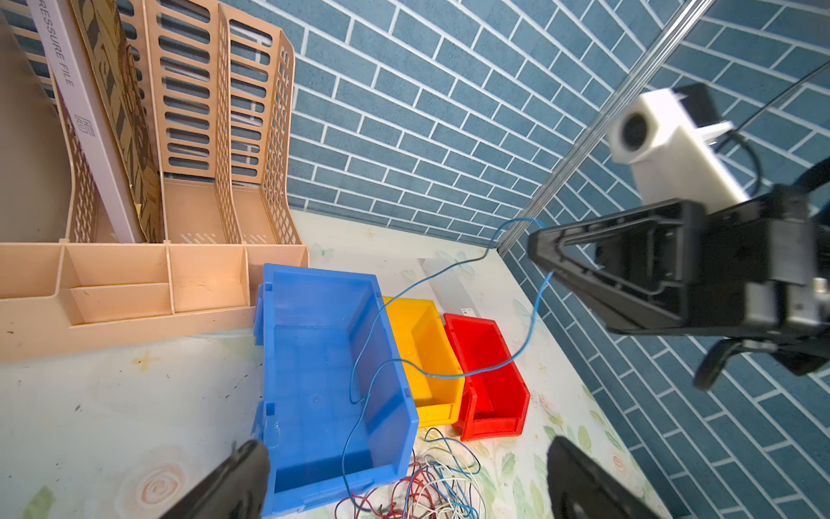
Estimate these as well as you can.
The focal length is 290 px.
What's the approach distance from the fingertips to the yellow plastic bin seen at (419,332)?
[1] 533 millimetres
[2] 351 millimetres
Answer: 2
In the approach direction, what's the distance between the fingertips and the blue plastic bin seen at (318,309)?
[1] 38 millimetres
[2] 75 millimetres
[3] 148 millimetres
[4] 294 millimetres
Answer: 4
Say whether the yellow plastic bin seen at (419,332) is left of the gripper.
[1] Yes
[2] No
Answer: 2
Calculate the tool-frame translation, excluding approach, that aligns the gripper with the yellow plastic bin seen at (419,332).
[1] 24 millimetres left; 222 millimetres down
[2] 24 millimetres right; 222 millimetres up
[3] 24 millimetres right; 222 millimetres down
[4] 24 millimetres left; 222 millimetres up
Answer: 3
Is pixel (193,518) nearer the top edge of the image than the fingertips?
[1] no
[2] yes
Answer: 1
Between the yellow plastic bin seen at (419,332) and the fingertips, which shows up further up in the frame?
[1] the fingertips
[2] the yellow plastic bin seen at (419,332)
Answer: 2
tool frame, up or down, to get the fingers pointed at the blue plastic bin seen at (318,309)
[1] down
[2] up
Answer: 1
